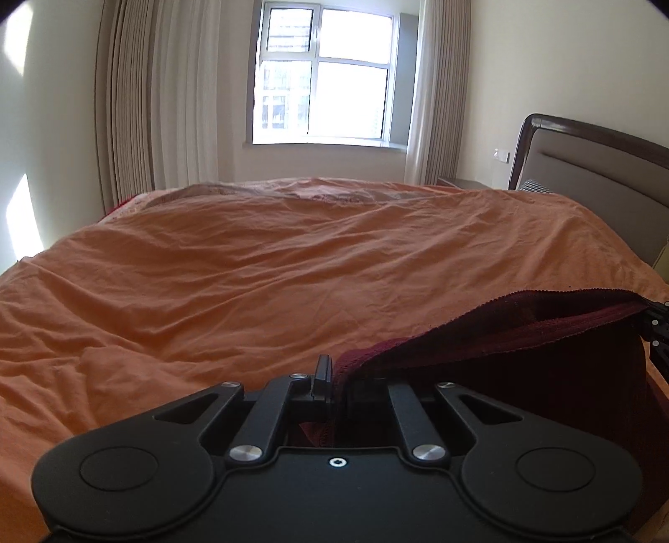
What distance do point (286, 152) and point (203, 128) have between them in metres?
0.739

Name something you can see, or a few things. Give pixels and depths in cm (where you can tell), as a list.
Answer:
- orange bed cover [251,272]: 45.4 cm
- bedside table [464,183]
- padded brown headboard [598,180]: 105.3 cm
- dark red garment [523,334]
- window [324,75]

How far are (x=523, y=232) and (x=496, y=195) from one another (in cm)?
24.5

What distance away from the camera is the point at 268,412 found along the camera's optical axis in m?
0.079

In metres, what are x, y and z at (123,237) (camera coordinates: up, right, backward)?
(0.092, -0.398, -0.473)

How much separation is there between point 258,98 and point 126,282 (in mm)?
2578

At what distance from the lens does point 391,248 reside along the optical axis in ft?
1.816

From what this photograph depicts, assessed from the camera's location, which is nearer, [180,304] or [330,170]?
[180,304]

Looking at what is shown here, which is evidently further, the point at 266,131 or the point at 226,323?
the point at 266,131

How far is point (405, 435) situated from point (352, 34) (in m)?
3.613

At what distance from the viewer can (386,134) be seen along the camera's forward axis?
119.15 inches

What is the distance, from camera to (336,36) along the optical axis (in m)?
2.480

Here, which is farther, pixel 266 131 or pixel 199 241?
pixel 266 131

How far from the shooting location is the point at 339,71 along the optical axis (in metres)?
2.678

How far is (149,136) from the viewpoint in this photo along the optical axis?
6.694 feet

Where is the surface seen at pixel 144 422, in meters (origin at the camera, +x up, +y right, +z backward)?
(-0.035, -0.050, -0.063)

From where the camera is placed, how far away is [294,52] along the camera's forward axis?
249.9cm

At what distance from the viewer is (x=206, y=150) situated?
2.213m
